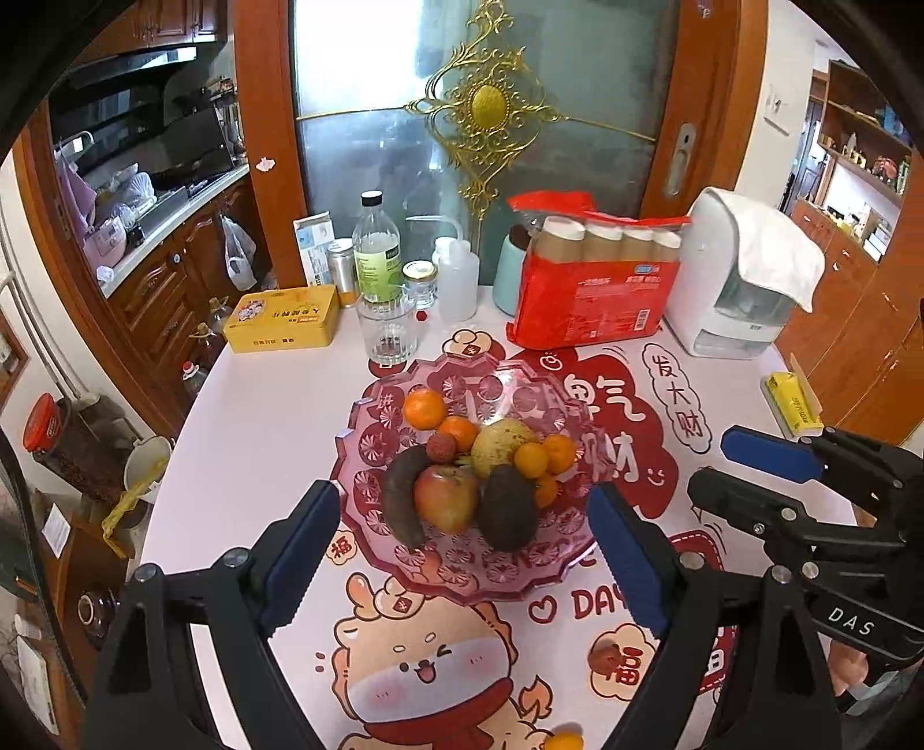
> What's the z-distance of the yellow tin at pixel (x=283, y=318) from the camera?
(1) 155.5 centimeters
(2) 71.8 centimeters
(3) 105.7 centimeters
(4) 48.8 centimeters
(4) 48.8 centimeters
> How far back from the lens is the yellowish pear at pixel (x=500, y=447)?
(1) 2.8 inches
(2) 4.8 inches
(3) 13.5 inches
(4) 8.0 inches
(3) 13.5 inches
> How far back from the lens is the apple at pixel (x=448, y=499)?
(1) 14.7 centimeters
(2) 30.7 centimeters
(2) 30.7 centimeters
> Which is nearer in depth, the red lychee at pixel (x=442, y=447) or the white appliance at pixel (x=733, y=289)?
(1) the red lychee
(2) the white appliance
(1) the red lychee
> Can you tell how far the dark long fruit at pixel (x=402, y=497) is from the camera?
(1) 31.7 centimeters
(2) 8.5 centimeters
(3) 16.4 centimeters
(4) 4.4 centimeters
(1) 31.7 centimeters
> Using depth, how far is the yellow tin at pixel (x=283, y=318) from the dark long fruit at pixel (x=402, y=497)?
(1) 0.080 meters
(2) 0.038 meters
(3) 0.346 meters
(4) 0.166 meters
(3) 0.346 meters
